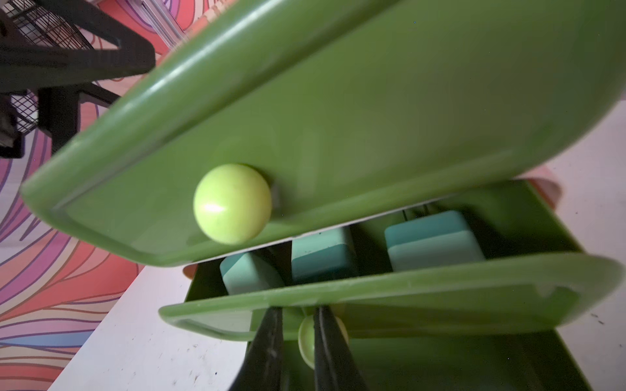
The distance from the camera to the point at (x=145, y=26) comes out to 483 mm.
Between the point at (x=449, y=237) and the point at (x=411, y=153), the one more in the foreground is the point at (x=411, y=153).
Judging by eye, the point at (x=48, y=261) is 392 mm from the camera.
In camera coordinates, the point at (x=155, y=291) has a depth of 383 mm.
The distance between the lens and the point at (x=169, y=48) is 517 mm.
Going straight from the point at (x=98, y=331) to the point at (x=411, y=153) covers 571 mm.
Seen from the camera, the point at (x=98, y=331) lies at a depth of 393 mm.
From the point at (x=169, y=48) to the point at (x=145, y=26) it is 53 mm.
